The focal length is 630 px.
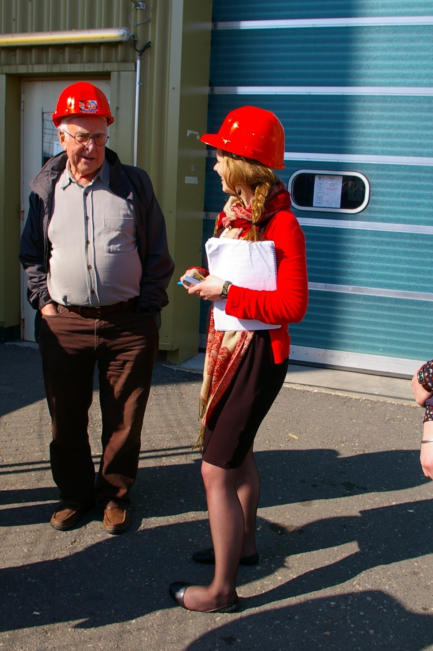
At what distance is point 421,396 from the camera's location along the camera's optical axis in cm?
193

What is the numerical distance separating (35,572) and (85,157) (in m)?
2.02

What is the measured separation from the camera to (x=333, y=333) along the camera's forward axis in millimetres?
6446

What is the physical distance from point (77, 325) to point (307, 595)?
5.65ft

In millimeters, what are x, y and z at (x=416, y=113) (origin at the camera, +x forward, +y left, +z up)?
(5871, -1883, 1990)

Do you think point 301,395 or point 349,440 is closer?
point 349,440

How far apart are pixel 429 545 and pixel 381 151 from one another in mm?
3907

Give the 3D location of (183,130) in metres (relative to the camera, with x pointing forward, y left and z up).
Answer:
(6.04, 0.31, 1.86)

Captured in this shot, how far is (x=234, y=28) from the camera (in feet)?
20.8

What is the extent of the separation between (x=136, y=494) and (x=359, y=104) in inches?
168

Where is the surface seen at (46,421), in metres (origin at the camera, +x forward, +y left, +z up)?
(4.90, 1.30, -0.73)

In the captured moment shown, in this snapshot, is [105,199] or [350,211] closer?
[105,199]

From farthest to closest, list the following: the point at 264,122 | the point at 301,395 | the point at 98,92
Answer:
the point at 301,395, the point at 98,92, the point at 264,122

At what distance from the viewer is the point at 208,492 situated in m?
2.65

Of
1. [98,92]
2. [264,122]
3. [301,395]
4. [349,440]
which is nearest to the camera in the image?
[264,122]

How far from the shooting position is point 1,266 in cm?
688

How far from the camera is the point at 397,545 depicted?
11.1 feet

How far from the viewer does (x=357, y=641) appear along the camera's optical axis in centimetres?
267

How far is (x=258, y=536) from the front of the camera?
3445mm

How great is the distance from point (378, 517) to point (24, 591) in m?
1.97

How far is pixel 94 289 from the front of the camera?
3.22 metres

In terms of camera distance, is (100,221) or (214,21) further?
(214,21)

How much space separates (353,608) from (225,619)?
1.95ft
